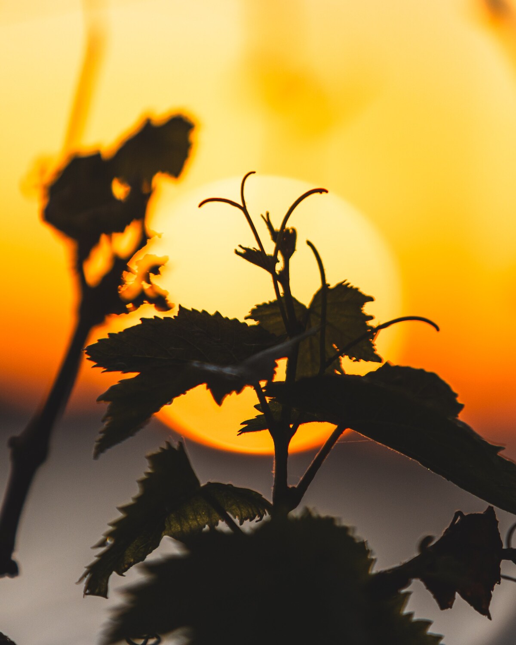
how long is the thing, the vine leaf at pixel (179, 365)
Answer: 85 millimetres
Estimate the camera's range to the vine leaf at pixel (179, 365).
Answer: 289 millimetres
